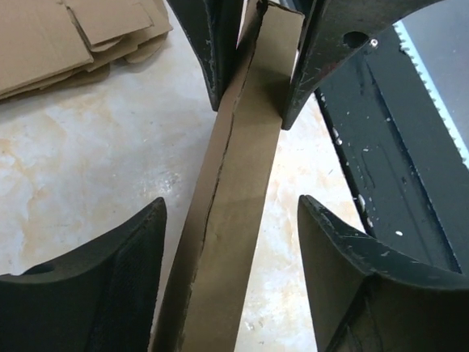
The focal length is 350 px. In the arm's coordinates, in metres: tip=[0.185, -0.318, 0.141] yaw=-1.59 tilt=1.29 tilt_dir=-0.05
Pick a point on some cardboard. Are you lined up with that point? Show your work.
Cardboard: at (204, 299)
Where the gripper would land if it went straight down: (234, 203)
Gap right in the image ~ -0.012 m
Gap up in the image ~ -0.038 m
Image right, in the arm's axes = (cos(yaw), sin(yaw)) = (cos(-1.59), sin(-1.59)) = (-0.019, -1.000)
Image up, in the arm's axes = (-sin(yaw), cos(yaw)) = (1.000, -0.019)
Move = gap right * image right + gap up * image up = -0.012 * (-0.019, -1.000) + (-0.038) * (1.000, -0.019) = (-0.038, 0.013) m
Target = tip + move = (0.185, -0.318) + (-0.038, 0.013) = (0.147, -0.305) m
Distance to move = sqrt((-0.038)**2 + 0.013**2) = 0.040 m
Lined up (within 0.02 m)? 0.040 >= 0.02, so no
